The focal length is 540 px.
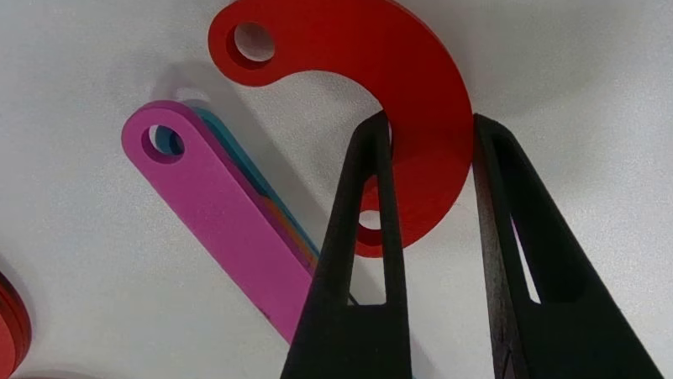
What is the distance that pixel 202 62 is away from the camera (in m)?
0.13

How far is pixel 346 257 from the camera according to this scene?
0.09 metres

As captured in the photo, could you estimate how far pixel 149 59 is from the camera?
0.425ft

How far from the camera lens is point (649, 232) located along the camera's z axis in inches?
5.40

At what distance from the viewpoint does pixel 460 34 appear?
0.12m

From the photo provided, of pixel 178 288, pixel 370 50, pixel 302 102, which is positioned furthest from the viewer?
pixel 178 288

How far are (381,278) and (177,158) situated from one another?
65mm

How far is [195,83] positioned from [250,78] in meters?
0.02

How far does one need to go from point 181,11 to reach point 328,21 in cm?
3.7

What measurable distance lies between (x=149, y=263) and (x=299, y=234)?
0.05m

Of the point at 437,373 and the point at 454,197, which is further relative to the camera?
the point at 437,373

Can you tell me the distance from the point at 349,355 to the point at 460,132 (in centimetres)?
5.7

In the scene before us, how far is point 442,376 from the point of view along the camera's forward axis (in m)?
0.17

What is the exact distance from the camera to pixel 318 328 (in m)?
0.08

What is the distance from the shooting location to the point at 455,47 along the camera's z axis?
11.8 centimetres

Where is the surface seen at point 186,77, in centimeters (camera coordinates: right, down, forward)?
(-3.5, -2.7, 13.1)

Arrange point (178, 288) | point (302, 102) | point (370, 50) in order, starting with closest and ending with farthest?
point (370, 50)
point (302, 102)
point (178, 288)

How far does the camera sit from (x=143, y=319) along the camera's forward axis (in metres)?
0.17

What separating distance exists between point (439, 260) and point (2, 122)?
118mm

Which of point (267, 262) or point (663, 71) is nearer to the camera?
point (663, 71)

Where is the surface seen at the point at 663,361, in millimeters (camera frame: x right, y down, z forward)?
(101, 53, 161)

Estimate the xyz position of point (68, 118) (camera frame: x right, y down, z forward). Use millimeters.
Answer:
(-66, -18, 141)

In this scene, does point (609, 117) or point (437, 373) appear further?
point (437, 373)
